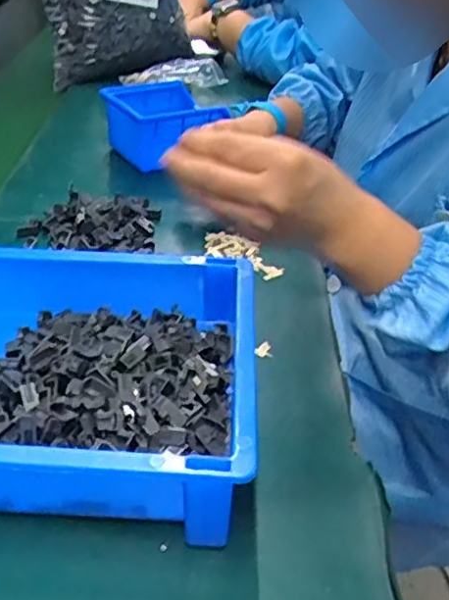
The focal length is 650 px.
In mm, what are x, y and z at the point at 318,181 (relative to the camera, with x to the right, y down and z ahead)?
(56, -71, 389)

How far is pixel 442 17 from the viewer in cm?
54.9

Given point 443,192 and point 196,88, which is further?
point 196,88

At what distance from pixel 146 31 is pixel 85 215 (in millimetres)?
533

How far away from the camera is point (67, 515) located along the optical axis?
379 millimetres

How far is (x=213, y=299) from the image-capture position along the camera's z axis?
1.670ft

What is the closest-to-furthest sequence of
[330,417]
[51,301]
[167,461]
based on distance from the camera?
[167,461], [330,417], [51,301]

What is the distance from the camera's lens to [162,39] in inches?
41.52

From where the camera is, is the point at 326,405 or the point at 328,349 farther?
the point at 328,349

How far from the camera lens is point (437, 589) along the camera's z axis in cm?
110.2

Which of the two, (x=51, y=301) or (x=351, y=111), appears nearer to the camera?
(x=51, y=301)

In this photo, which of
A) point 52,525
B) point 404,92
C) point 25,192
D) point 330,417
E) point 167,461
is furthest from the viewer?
point 25,192

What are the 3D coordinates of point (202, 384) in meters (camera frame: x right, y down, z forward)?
(-0.015, 0.056, 0.430)

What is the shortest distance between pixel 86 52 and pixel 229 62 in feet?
0.961

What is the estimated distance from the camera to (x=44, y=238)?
634 mm

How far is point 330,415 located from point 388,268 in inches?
4.49

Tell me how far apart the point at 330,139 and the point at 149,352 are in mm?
450

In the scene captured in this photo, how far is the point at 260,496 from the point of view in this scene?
1.352 ft

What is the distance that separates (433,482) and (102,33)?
79.7 centimetres

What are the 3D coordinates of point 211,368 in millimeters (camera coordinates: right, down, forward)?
(-9, 48, 455)

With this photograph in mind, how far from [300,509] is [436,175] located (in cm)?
31.8

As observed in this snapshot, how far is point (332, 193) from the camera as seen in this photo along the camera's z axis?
403mm

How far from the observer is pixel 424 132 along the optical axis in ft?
1.995
